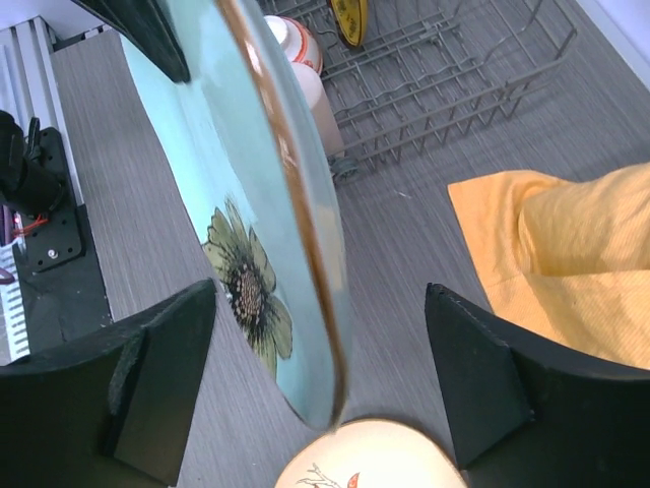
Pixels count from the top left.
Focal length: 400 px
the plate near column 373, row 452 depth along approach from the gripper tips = 1 cm
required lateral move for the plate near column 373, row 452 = right
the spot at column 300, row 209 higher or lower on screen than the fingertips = higher
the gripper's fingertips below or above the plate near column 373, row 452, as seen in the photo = above
